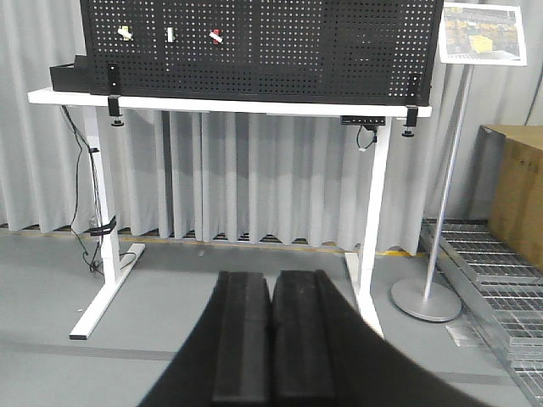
Depth ordering question: the spot at (527, 114) in front of the spot at (395, 106) relative to the camera?
no
i need the depth for the spot at (405, 22)
(in feet)
about 3.8 feet
From the camera's point of view, which is nearer: the spot at (49, 392) or the spot at (231, 221)?
the spot at (49, 392)
camera to the spot at (426, 66) distance pls
(in feet)
about 4.0 feet
Estimate depth: the spot at (520, 339). (in feet)
about 4.5 feet
Quick check: how far is the spot at (405, 22) from the spot at (395, 106) (feet)?
about 0.8 feet
How far is the spot at (527, 114) away from the spot at (49, 392) (feet)?
about 7.5 feet
